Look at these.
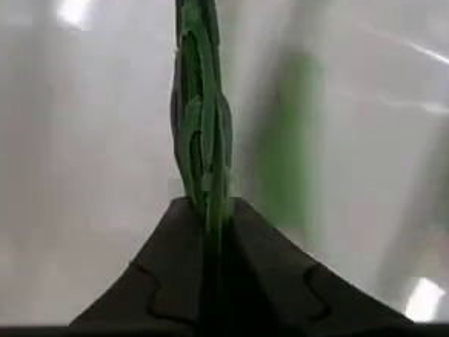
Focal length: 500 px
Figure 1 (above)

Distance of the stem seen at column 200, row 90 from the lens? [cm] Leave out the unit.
11.2
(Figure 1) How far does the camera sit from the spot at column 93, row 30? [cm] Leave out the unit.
16.6
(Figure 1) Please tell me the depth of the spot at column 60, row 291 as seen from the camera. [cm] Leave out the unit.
19.4
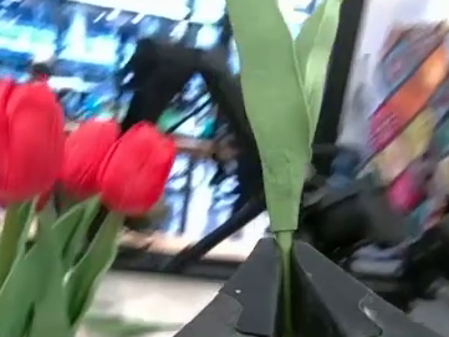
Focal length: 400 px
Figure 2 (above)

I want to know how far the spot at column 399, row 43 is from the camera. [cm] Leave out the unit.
320.4
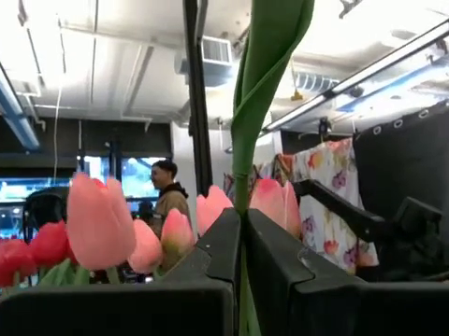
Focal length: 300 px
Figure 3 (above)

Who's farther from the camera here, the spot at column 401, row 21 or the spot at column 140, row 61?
spot at column 140, row 61
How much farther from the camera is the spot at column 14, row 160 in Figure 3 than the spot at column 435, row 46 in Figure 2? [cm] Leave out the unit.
130.4
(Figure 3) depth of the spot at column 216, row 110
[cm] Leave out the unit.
444.7
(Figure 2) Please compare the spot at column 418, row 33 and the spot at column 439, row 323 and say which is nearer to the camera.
spot at column 439, row 323
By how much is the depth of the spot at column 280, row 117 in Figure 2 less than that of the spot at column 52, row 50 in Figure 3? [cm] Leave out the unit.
297.4
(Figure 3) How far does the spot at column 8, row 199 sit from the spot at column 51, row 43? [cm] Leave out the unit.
225.6
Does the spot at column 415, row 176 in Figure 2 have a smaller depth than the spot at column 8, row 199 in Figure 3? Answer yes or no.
Yes
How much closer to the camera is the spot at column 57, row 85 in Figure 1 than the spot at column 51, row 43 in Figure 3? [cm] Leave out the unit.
280.6
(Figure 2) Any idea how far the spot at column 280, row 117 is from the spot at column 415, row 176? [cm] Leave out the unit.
306.4
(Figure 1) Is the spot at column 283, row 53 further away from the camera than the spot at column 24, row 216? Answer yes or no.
Yes
